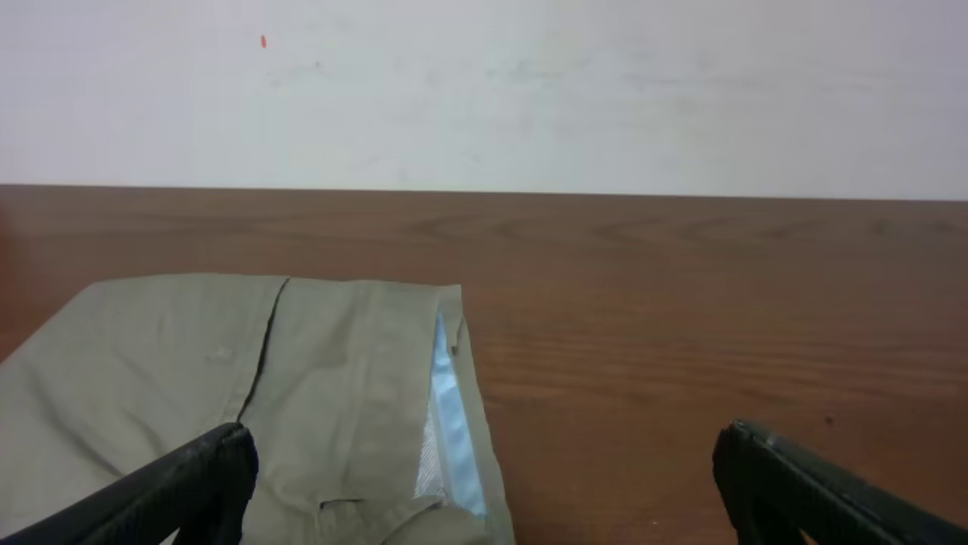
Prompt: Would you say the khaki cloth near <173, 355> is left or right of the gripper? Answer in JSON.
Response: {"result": "left"}

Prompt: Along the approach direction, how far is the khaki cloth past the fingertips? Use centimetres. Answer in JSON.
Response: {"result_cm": 17.3}

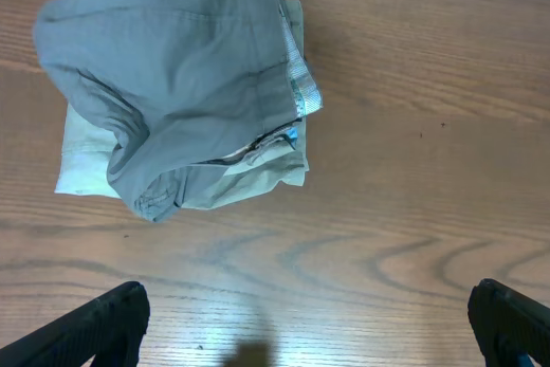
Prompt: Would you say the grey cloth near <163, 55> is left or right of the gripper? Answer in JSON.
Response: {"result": "left"}

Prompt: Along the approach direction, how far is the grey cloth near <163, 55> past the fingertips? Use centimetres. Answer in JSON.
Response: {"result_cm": 33.5}

